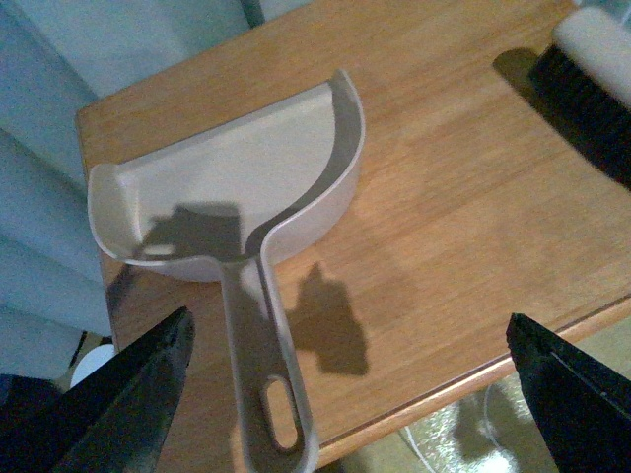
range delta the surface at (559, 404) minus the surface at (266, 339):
-118 millimeters
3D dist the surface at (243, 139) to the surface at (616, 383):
315 millimeters
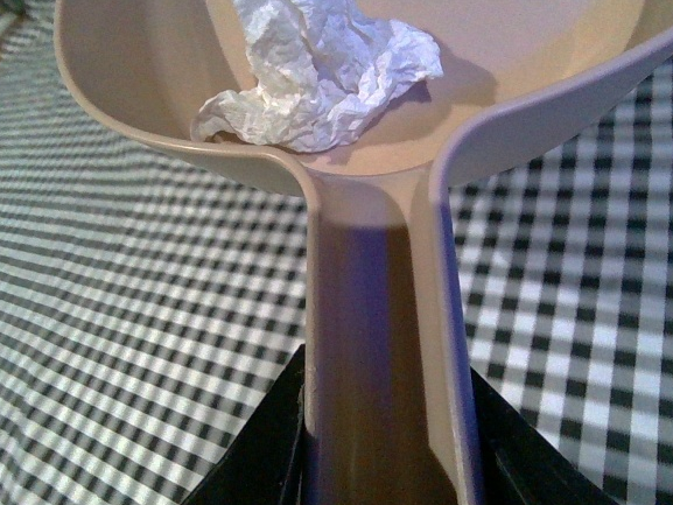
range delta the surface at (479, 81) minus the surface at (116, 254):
-319 millimeters
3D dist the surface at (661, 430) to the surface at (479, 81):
186 millimeters
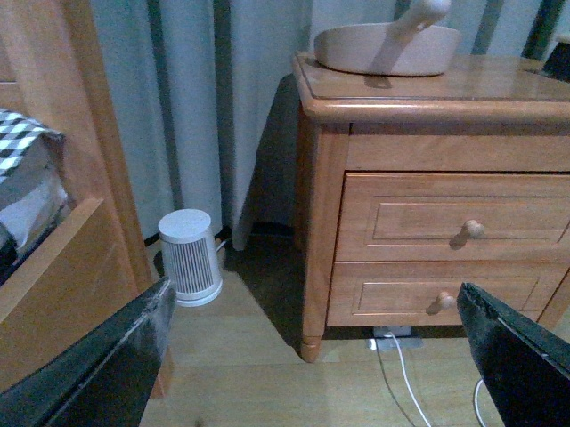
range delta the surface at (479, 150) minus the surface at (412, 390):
-199 millimeters
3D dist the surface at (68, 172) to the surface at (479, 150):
475 millimeters
